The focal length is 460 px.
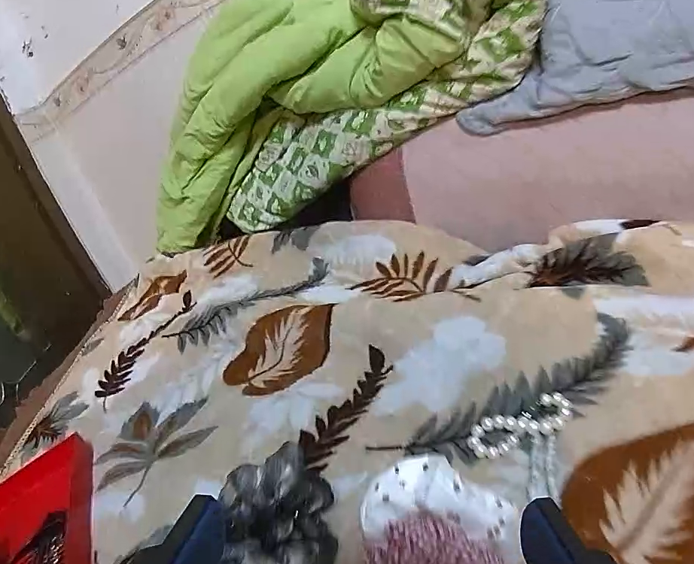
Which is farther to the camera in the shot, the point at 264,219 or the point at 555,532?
the point at 264,219

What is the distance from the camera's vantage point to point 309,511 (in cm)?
27.5

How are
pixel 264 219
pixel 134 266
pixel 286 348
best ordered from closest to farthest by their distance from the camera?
pixel 286 348 < pixel 264 219 < pixel 134 266

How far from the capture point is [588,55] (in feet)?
1.38

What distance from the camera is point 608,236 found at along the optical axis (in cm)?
43.0

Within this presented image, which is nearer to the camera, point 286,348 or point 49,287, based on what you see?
point 286,348

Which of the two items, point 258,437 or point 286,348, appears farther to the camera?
point 286,348

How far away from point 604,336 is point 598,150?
0.760ft

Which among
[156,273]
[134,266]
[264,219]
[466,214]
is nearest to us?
[466,214]

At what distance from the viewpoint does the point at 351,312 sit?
18.03 inches

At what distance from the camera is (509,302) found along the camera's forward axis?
41.4 centimetres

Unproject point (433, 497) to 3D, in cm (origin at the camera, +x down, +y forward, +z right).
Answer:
(11.0, 21.7, 4.4)

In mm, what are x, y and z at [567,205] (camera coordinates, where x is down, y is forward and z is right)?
(-96, 477, 244)

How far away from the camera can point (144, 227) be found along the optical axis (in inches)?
45.68

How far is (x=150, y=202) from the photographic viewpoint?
3.622ft

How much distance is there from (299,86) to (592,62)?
0.38 meters

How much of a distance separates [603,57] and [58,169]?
1245 mm

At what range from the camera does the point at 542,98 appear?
0.46 meters

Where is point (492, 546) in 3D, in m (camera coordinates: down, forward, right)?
(0.142, 0.214, 0.080)

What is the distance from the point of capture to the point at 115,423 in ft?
1.67

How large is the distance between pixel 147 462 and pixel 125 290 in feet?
1.62

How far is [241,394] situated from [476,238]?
12.56 inches

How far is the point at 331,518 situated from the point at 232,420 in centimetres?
17.1
